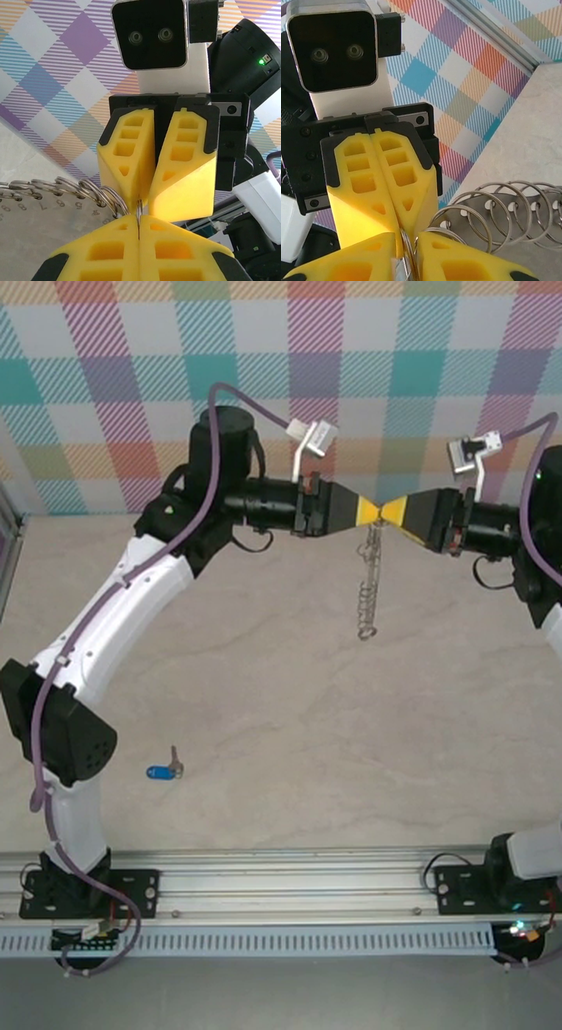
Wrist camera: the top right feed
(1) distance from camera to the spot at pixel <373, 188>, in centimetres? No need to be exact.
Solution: 12 cm
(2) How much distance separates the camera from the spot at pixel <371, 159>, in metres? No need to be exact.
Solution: 0.12 m
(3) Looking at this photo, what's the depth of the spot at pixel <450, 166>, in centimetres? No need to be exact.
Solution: 90 cm
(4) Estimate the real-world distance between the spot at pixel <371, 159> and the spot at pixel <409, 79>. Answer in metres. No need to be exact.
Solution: 0.71 m
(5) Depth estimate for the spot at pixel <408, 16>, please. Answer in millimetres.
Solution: 768 mm
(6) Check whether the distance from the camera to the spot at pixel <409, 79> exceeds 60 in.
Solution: no
